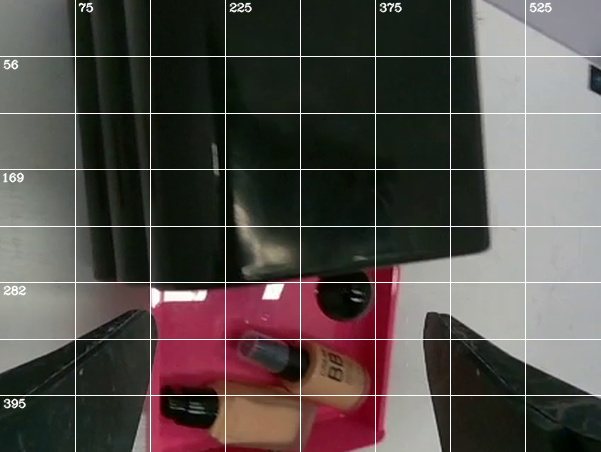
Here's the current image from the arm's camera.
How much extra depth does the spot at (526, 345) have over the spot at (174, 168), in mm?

Approx. 382 mm

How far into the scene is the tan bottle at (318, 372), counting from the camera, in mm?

Approx. 344 mm

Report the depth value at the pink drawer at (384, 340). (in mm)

Approx. 380 mm

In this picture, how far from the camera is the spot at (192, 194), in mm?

Approx. 221 mm

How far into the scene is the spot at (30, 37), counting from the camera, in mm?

Approx. 354 mm

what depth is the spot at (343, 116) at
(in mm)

Approx. 251 mm

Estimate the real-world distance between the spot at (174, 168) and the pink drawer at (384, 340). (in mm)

Approx. 217 mm

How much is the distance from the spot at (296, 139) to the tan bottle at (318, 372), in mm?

Approx. 167 mm

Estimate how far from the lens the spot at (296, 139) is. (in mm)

Approx. 239 mm

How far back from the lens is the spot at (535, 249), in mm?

Approx. 619 mm

